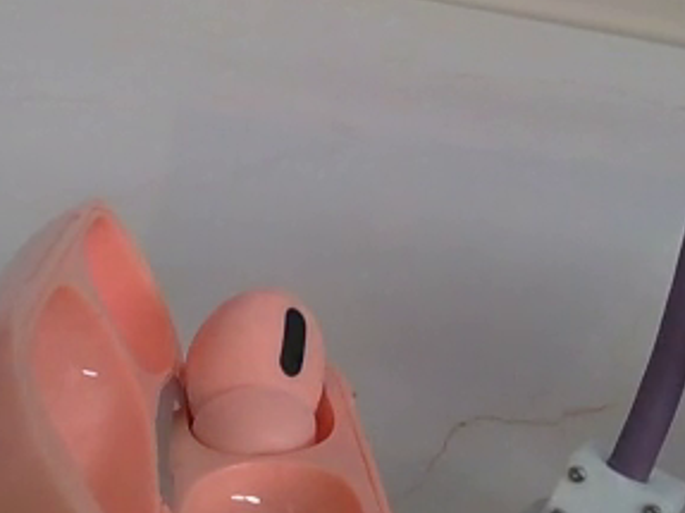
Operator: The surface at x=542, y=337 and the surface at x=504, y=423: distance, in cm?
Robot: 5.1 cm
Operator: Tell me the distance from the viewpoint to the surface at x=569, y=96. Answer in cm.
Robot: 51.7 cm
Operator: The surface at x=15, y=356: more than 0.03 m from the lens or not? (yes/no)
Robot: yes
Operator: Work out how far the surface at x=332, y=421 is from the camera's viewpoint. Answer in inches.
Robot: 3.6 in
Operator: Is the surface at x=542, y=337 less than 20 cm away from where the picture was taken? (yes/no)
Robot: no
